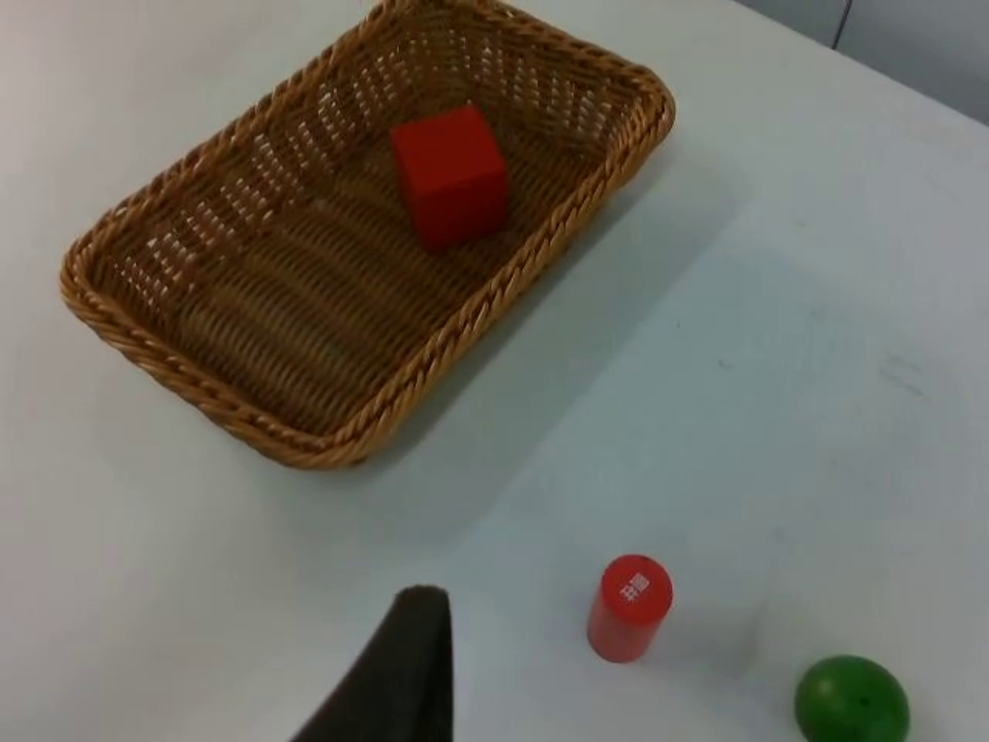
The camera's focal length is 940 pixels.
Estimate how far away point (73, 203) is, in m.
0.56
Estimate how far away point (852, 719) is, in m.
0.37
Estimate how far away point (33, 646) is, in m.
0.42
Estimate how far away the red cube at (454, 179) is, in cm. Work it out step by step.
True size ≈ 6.5 cm
Edges: (434, 117), (474, 237)
Size in the image = sqrt((474 - 434)^2 + (237 - 117)^2) = 126 px
Distance from the camera = focal length * true size / size in the image = 940 * 6.5 / 126 = 48.5 cm
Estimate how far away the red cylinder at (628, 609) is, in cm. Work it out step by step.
True size ≈ 2.6 cm
Edges: (598, 592), (658, 626)
Size in the image = sqrt((658 - 598)^2 + (626 - 592)^2) = 69 px
Distance from the camera = focal length * true size / size in the image = 940 * 2.6 / 69 = 35.4 cm
